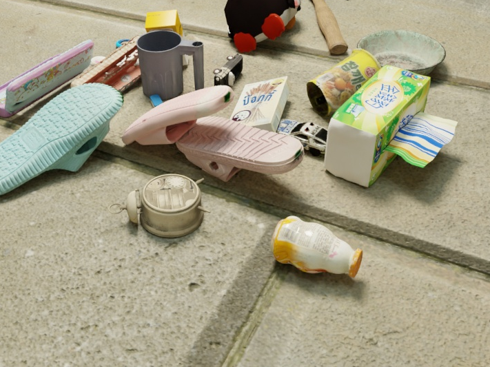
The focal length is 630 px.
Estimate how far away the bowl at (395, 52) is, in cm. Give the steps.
Edge pixels: (358, 40), (444, 59)
Physical size ≈ 16.4 cm
Apparent size = √((444 - 358)² + (59 - 40)²) = 88 px
Distance from the camera = focal length × physical size / apparent size = 630 × 16.4 / 88 = 117.4 cm
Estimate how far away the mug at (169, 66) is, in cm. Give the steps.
Edge pixels: (167, 30), (167, 100)
Physical size ≈ 12.8 cm
Apparent size = 100 - 30 = 70 px
Distance from the camera = focal length × physical size / apparent size = 630 × 12.8 / 70 = 115.2 cm
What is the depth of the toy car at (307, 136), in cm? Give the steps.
Edge pixels: (281, 120), (325, 150)
Physical size ≈ 8.6 cm
Apparent size = √((325 - 281)² + (150 - 120)²) = 53 px
Distance from the camera = focal length × physical size / apparent size = 630 × 8.6 / 53 = 102.2 cm
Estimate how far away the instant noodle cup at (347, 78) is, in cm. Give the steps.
Edge pixels: (313, 108), (370, 53)
Physical size ≈ 13.6 cm
Apparent size = √((370 - 313)² + (108 - 53)²) = 79 px
Distance from the camera = focal length × physical size / apparent size = 630 × 13.6 / 79 = 108.5 cm
